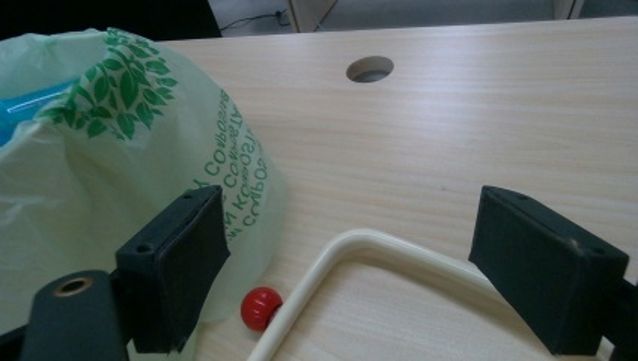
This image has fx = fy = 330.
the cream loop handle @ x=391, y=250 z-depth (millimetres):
208
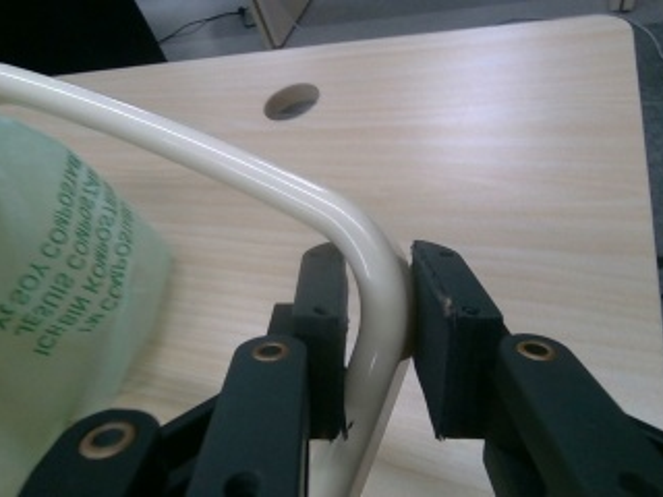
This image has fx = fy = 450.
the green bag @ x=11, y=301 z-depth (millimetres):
216
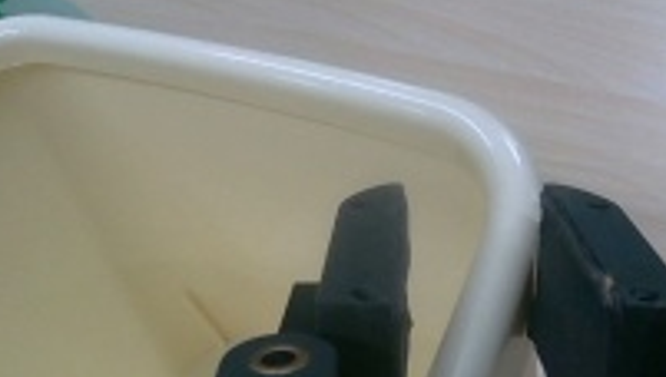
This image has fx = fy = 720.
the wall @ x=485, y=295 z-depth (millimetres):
90
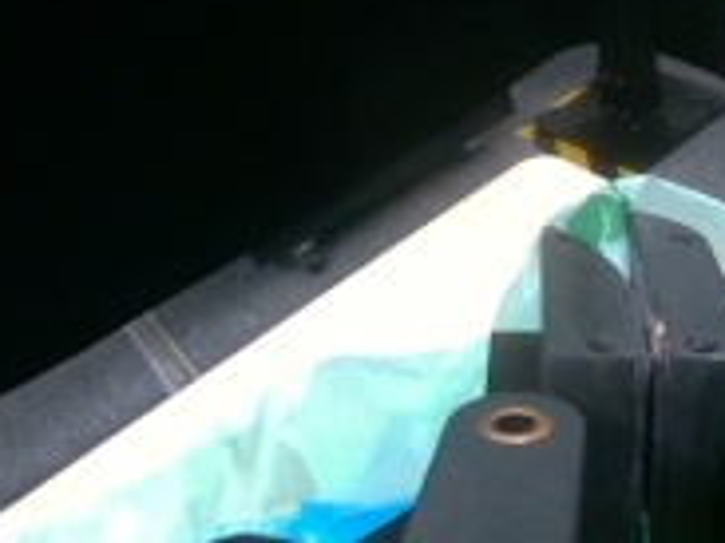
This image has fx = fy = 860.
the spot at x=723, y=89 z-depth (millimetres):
1654
